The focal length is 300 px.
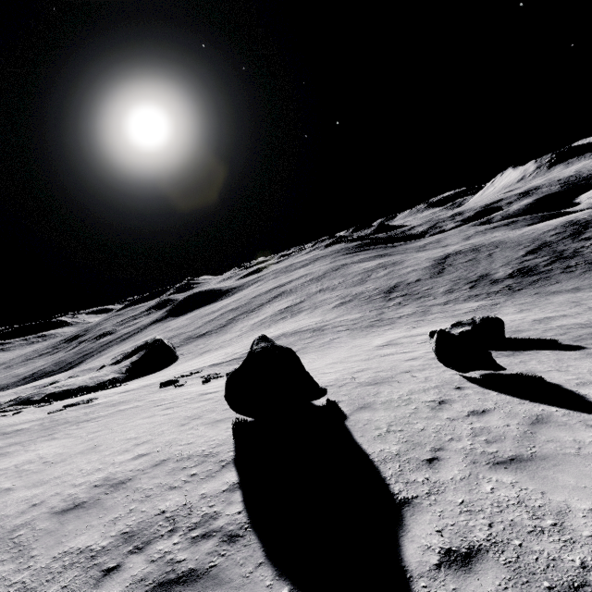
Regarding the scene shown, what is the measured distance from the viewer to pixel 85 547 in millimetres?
5422

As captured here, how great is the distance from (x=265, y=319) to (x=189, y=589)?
5498 cm

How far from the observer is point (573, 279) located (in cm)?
2867

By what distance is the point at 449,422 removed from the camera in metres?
7.06

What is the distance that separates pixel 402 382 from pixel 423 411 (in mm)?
2944

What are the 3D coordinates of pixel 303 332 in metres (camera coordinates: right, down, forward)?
(0.84, 3.92, 31.77)

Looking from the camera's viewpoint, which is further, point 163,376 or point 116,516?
point 163,376

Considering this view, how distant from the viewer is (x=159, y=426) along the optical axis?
10.8m

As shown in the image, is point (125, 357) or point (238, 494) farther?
point (125, 357)

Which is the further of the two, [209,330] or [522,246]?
[209,330]

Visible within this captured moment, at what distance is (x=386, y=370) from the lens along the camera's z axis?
13070mm

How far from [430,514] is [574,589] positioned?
164 cm

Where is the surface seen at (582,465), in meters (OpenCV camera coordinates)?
(4.79, 2.84, 4.95)

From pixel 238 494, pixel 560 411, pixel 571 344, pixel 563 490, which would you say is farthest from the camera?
pixel 571 344

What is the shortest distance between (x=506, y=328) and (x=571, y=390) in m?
12.1

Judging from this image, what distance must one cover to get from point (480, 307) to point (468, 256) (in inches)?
1018

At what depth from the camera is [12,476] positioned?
361 inches

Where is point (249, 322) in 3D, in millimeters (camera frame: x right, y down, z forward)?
(-10001, 5644, 63375)

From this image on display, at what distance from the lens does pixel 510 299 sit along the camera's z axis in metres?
28.4

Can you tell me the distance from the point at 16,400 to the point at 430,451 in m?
49.7

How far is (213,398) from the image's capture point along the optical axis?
1335 centimetres

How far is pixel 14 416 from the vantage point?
21.1 meters

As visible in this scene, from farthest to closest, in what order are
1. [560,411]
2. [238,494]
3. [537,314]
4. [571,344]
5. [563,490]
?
1. [537,314]
2. [571,344]
3. [560,411]
4. [238,494]
5. [563,490]
